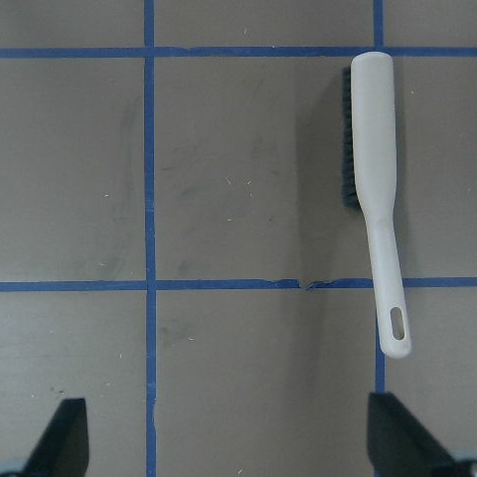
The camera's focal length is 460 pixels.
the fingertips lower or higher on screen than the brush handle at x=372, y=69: Lower.
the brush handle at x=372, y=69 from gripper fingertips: 14 inches.
